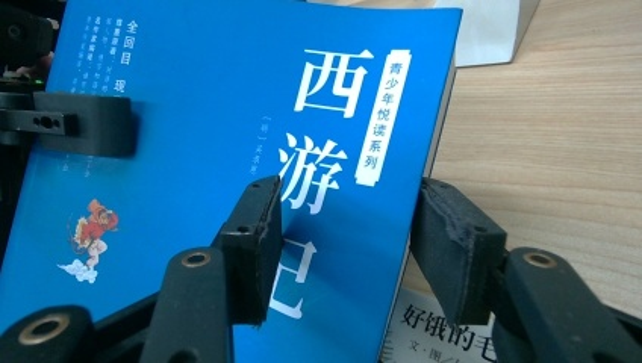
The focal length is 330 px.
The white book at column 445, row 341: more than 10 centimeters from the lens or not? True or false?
true

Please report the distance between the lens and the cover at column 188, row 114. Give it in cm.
12.5

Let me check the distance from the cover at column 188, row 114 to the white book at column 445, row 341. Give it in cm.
13.3

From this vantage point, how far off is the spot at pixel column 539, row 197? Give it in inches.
5.7

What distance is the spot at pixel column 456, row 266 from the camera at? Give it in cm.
7.4

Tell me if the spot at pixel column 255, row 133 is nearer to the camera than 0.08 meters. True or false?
false

